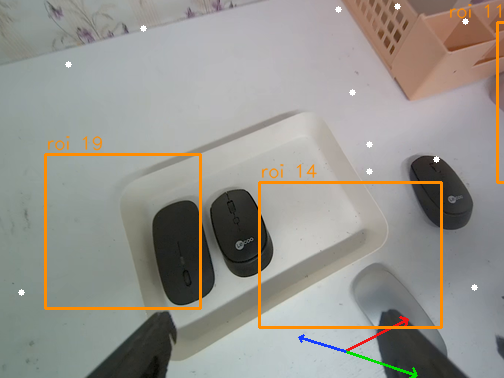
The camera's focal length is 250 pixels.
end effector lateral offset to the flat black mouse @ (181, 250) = 108 millimetres to the left
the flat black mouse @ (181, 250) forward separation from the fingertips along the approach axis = 156 millimetres
